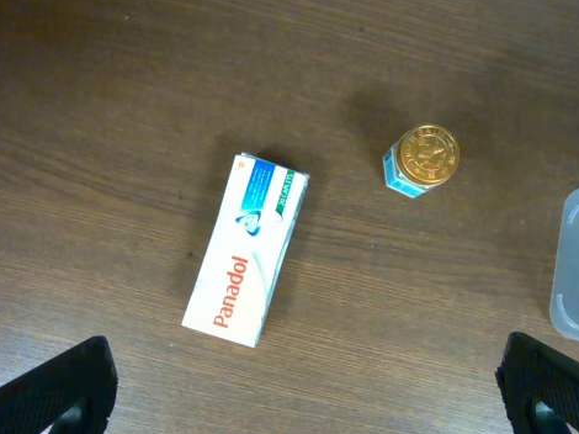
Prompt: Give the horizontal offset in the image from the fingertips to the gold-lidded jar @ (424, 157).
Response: right by 7.2 cm

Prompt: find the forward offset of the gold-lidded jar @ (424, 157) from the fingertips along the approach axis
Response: 17.6 cm

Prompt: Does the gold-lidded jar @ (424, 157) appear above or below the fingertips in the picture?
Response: above

